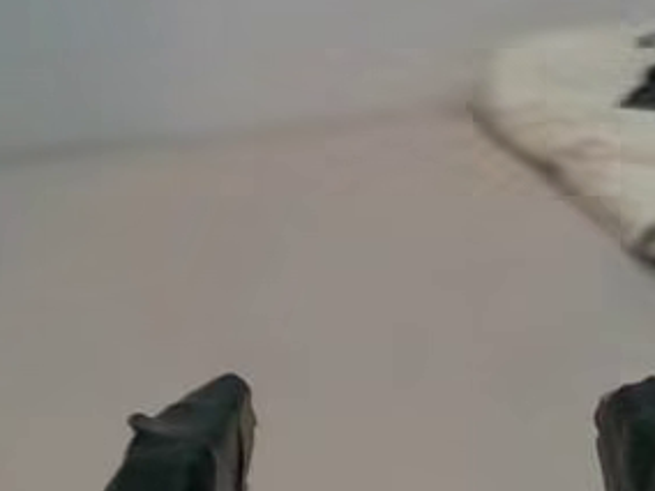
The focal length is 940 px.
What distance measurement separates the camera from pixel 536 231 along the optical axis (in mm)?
908

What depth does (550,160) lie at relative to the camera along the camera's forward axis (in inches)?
38.89

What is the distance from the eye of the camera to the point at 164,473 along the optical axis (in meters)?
0.078

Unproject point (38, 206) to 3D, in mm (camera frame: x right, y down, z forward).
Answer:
(-305, -41, 995)

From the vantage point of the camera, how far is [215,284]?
856 millimetres

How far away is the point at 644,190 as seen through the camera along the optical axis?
878 millimetres

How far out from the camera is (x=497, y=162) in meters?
1.030

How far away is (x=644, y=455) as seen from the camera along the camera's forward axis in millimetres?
88

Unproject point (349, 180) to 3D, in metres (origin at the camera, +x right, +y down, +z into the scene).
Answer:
(0.024, -0.068, 1.011)

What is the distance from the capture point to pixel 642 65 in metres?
1.079

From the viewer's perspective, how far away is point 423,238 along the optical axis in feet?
2.970
